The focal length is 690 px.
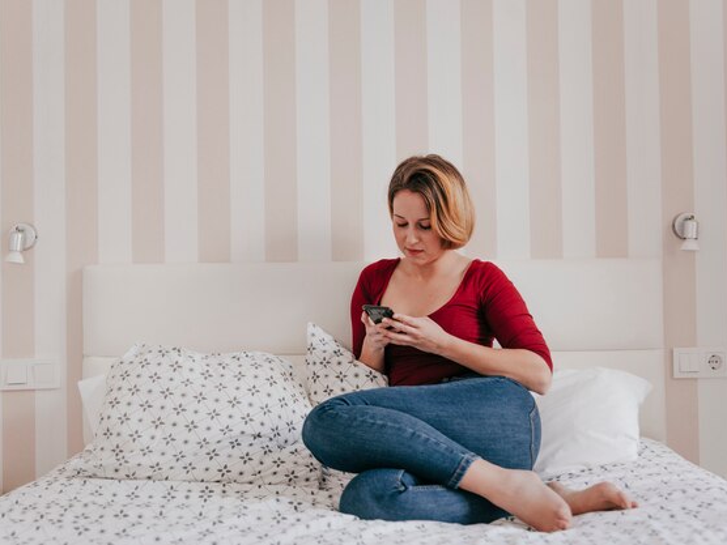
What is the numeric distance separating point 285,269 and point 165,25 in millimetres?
901

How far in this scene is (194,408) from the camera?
1.75 metres

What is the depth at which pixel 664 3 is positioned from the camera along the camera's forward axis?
7.63ft

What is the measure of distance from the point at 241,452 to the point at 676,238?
5.14 ft

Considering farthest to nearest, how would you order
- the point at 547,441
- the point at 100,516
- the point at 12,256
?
the point at 12,256 > the point at 547,441 > the point at 100,516

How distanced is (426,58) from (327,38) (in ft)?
1.09

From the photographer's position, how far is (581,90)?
2.31m

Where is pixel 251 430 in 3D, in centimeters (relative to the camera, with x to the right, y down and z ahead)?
(-28, 40, 174)

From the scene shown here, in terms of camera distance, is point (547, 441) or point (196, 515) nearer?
point (196, 515)

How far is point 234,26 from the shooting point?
2.26 m

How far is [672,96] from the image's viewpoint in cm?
232

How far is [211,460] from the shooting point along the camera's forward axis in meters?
1.69

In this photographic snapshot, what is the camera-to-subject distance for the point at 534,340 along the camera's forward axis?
1702mm

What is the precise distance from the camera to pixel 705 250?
7.57 ft

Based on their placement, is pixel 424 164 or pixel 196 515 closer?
pixel 196 515

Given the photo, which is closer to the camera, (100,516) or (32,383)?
(100,516)

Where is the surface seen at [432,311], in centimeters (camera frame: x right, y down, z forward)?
(18, 10, 184)

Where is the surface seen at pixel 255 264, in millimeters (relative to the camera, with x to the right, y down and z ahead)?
(-340, -25, 2173)

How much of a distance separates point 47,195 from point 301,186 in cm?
82

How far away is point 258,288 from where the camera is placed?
2150 millimetres

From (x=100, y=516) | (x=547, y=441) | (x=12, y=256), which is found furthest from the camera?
(x=12, y=256)

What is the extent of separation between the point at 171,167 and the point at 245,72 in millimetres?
394

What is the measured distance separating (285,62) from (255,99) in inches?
6.3
